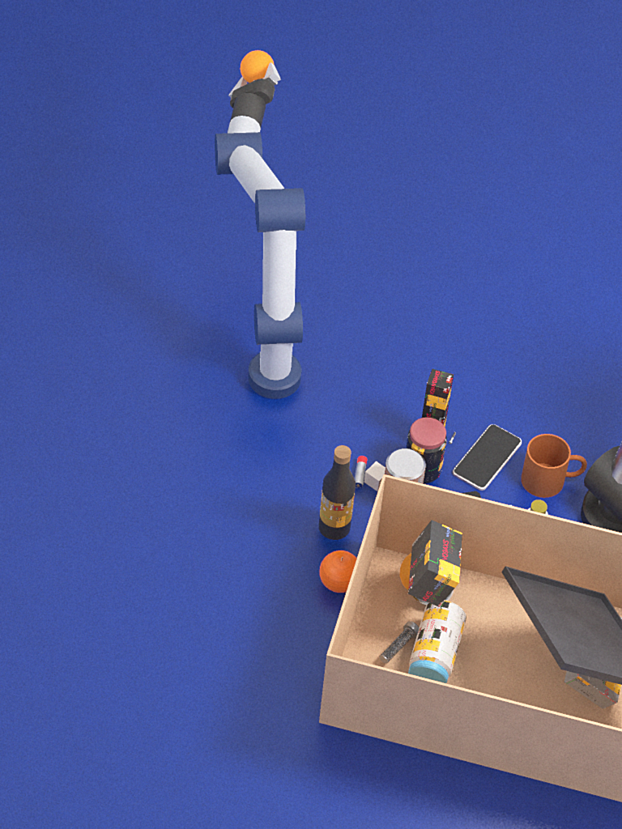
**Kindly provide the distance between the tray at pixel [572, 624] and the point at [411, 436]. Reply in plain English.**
Just about 53 cm.

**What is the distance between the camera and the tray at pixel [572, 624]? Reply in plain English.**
395 cm.

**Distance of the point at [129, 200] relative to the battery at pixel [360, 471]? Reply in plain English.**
The distance is about 85 cm.

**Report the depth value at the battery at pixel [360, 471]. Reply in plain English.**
Somewhere near 434 cm.

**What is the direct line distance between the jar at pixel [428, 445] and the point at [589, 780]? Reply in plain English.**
My estimate is 71 cm.

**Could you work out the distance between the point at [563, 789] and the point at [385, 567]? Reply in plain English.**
~55 cm

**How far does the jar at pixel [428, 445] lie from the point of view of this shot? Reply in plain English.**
About 426 cm.

